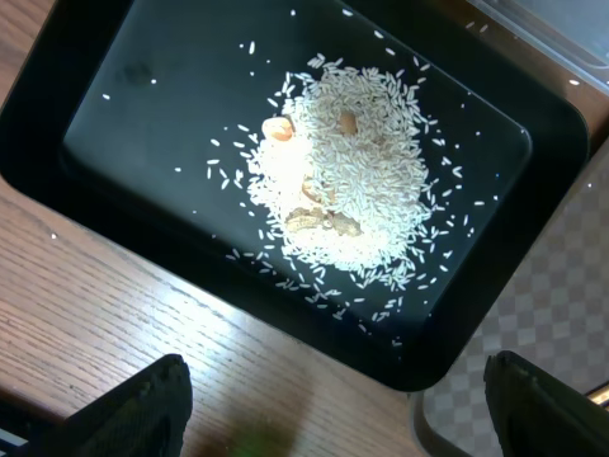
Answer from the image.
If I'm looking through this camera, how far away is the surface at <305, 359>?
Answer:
approximately 27.6 cm
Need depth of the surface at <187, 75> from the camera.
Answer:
approximately 24.2 cm
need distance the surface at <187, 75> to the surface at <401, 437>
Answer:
approximately 27.6 cm
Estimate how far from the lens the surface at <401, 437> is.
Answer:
approximately 28.7 cm
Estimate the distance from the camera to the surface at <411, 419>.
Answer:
approximately 27.2 cm
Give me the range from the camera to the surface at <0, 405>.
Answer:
approximately 27.6 cm
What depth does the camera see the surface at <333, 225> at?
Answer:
approximately 25.4 cm
